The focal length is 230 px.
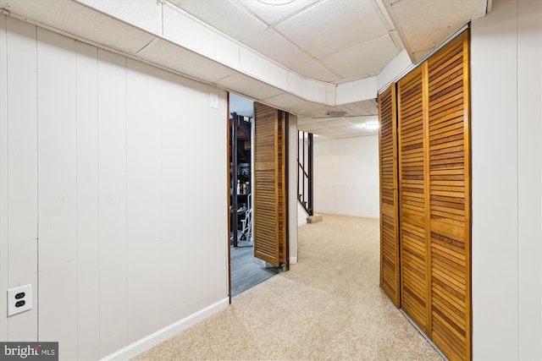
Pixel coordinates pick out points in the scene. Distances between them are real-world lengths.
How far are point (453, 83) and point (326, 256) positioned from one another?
2788 millimetres

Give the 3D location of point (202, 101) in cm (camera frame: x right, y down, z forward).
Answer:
(-60, -70, 207)

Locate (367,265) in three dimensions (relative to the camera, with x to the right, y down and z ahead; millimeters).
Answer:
(1318, 1162, 3188)

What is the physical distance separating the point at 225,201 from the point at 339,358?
151cm

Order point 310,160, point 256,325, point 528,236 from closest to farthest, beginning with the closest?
point 528,236 < point 256,325 < point 310,160

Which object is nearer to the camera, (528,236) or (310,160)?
(528,236)

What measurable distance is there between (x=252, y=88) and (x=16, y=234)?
192 centimetres

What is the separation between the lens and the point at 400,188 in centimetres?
204

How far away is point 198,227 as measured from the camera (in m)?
2.04

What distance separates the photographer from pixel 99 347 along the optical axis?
1486mm

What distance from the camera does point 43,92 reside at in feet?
4.23

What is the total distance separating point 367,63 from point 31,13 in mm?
2419

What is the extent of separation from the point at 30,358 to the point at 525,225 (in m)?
2.62

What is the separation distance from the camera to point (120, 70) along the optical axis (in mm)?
1585

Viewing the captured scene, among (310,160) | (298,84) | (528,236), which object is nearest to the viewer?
(528,236)

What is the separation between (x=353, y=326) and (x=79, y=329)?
1915 millimetres

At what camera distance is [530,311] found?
44.1 inches

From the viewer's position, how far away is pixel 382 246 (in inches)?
98.9

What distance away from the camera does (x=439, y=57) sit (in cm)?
156

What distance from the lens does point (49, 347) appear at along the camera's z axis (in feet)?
4.33

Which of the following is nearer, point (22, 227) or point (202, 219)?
point (22, 227)

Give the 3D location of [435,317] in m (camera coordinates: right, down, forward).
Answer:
(1.15, 0.96, 1.64)

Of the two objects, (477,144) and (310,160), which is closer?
(477,144)
